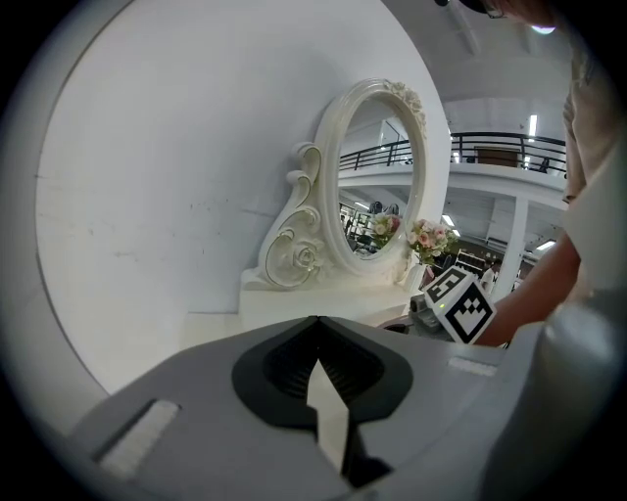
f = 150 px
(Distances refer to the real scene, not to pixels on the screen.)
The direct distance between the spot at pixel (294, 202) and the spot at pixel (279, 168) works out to 84 mm.
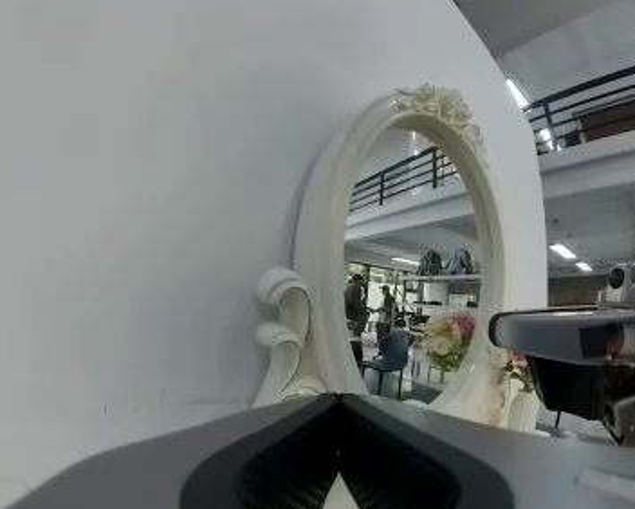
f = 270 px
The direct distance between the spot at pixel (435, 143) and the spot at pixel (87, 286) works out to 643 mm.
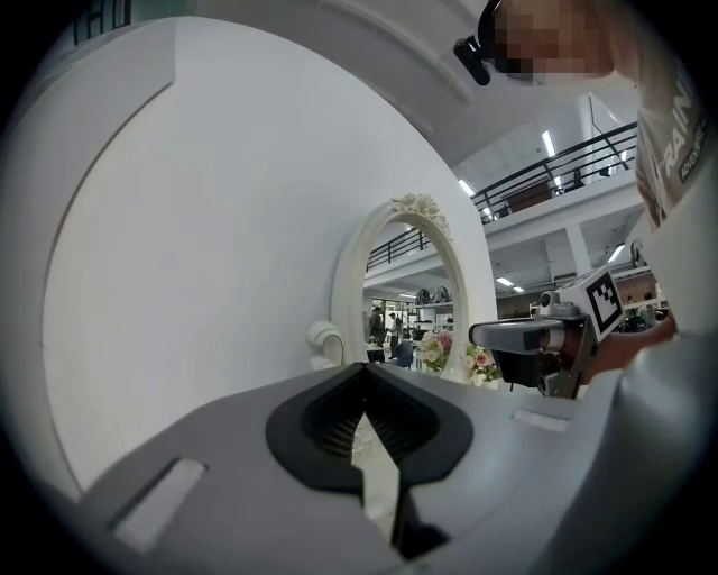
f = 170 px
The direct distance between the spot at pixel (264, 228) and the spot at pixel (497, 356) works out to 435 mm.
